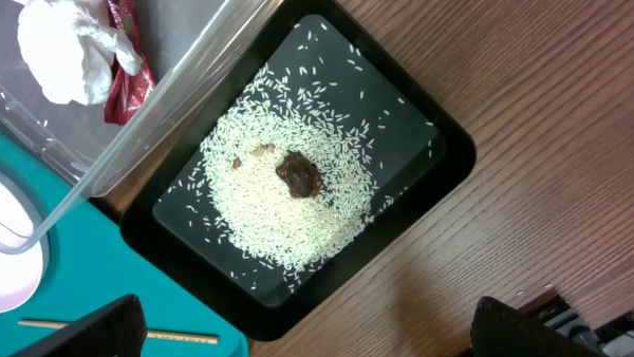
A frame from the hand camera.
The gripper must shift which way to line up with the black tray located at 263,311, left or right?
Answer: left
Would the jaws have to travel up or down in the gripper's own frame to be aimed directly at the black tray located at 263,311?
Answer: down
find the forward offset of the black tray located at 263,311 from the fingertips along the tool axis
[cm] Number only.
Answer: 20.6
